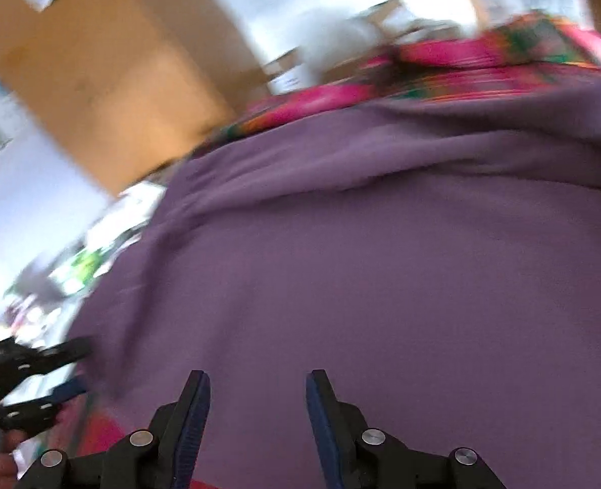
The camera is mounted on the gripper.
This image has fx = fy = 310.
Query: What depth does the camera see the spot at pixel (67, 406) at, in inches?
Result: 8.3 in
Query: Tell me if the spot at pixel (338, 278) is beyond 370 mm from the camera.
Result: Nope
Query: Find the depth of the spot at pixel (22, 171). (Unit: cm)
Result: 93.5 cm
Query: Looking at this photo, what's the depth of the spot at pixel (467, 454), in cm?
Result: 6.0 cm
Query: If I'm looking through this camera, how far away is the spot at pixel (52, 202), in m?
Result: 1.068 m
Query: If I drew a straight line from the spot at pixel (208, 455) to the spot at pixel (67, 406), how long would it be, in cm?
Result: 20.4 cm
